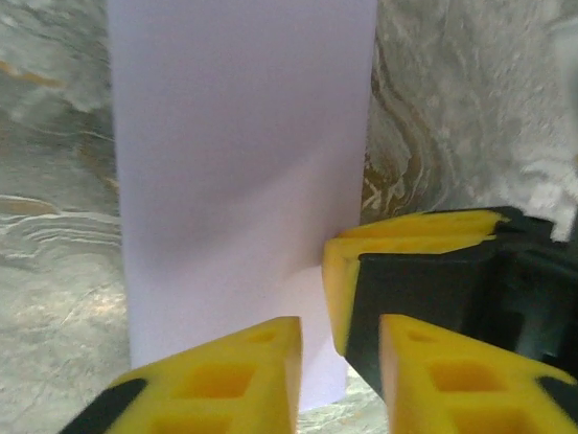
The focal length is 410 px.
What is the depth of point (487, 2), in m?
0.17
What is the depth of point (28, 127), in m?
0.11
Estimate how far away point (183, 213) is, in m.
0.14
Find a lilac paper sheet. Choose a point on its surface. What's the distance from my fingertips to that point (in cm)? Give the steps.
Where the fingertips would meet: at (339, 338), depth ≈ 9.3 cm
Lilac paper sheet: at (243, 30), depth ≈ 12.8 cm
Forward = object depth - fingertip depth = 12.8 - 9.3 = 3.5 cm
Right of the fingertips ≈ -3.0 cm
Down from the fingertips ≈ -8.3 cm
Total distance = √(forward² + right² + down²) = √(3.5² + (-3.0)² + (-8.3)²) = 9.5 cm
